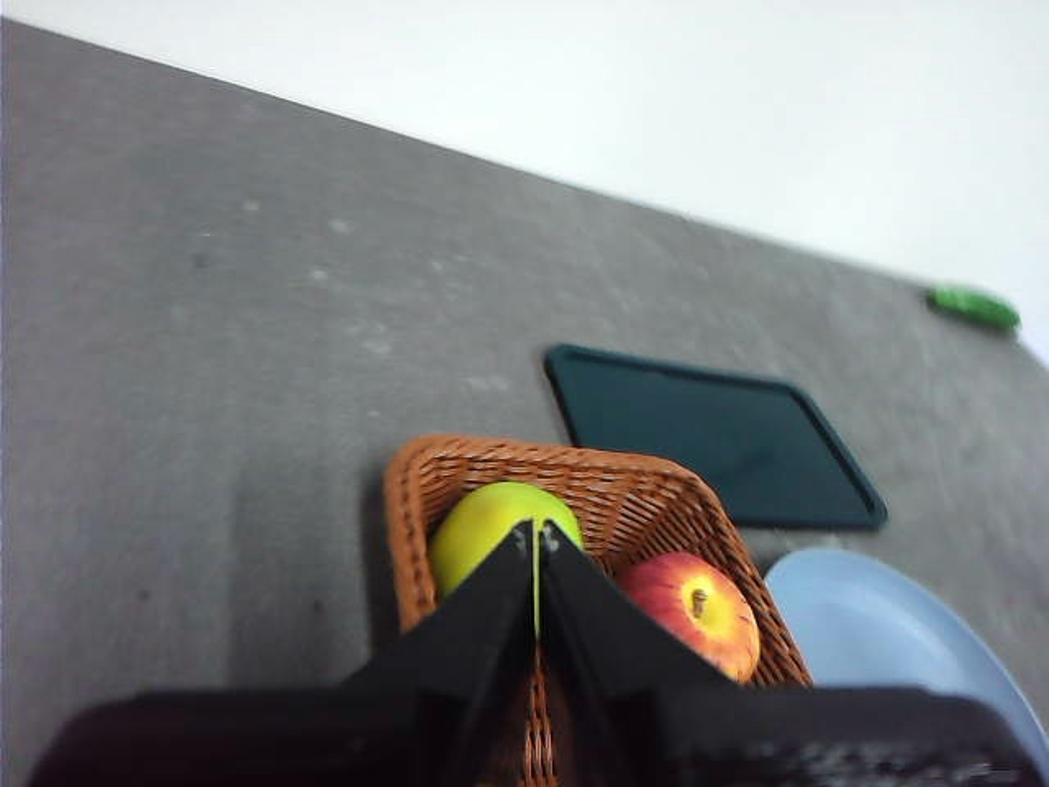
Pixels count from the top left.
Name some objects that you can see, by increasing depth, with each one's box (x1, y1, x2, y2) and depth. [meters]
green apple: [429, 482, 582, 597]; 0.327 m
red apple: [616, 553, 759, 682]; 0.343 m
brown wicker basket: [385, 434, 811, 785]; 0.434 m
light blue plate: [765, 548, 1049, 780]; 0.496 m
dark green tray: [546, 344, 887, 530]; 0.601 m

